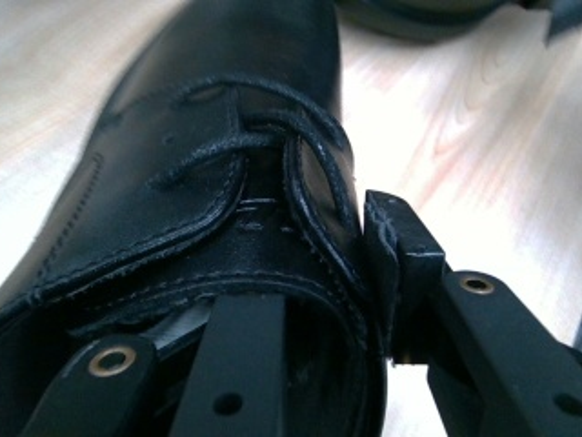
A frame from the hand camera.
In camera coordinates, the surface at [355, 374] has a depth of 79 millimetres.
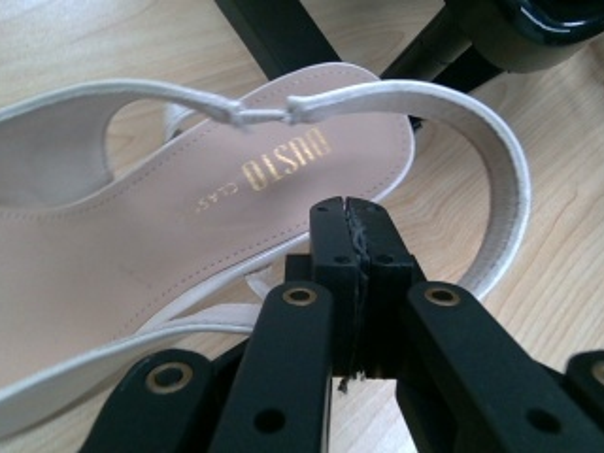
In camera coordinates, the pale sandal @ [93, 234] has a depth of 144 millimetres.
